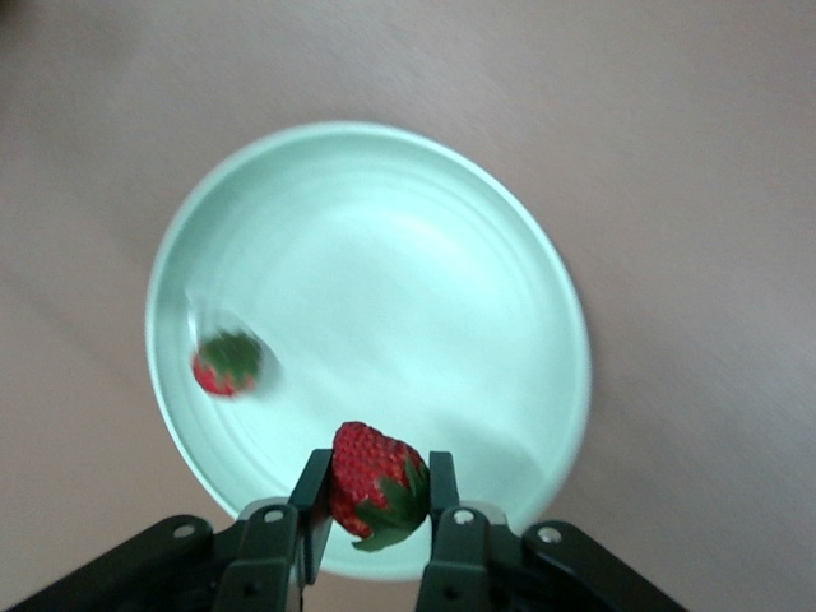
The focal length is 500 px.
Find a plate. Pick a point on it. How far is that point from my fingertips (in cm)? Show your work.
Where the fingertips would meet: pixel (381, 498), depth ≈ 16.4 cm
Plate: pixel (409, 300), depth ≈ 22.4 cm
Ahead = object depth − fingertip depth = 22.4 − 16.4 = 6.0 cm
Right of the fingertips ≈ 0.9 cm
Down from the fingertips ≈ -6.7 cm
Straight-line distance = √(ahead² + right² + down²) = √(6.0² + 0.9² + (-6.7)²) = 9.0 cm
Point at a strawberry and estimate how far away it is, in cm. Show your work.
Position in the image: (380, 478)
Edges: (379, 432), (379, 548)
Size in pixels = 548 − 432 = 116 px
True size ≈ 3.3 cm
Distance from the camera = focal length × true size ÷ size in pixels = 500 × 3.3 ÷ 116 = 14.2 cm
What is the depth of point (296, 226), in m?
0.229
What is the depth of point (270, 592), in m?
0.084
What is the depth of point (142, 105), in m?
0.243
